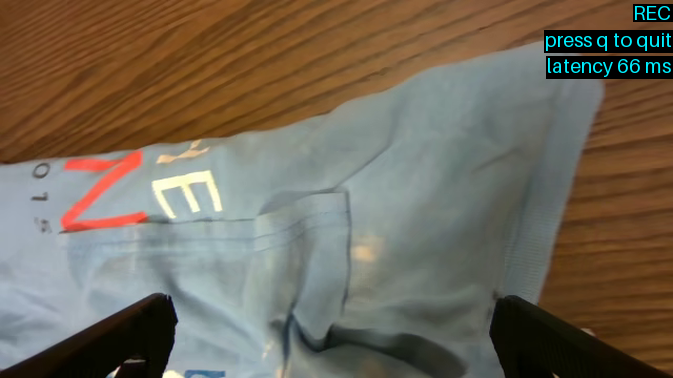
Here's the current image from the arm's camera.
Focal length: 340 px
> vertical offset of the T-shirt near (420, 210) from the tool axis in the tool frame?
up: 0.2 cm
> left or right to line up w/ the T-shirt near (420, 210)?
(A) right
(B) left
(A)
